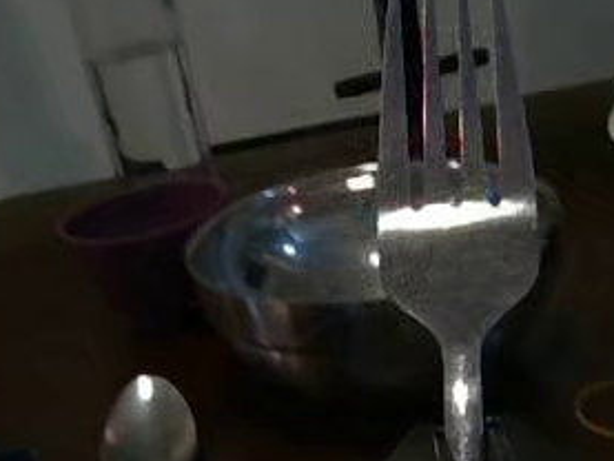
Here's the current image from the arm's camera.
proximity winner the fork near (453, 193) vs the point at (253, 329):
fork near (453, 193)
the point at (293, 371) range from camera (cm):
36.5
more distant of the point at (442, 324) / the point at (575, 364):
point at (575, 364)
closer one (the point at (420, 224), the point at (522, 453)):
point at (522, 453)
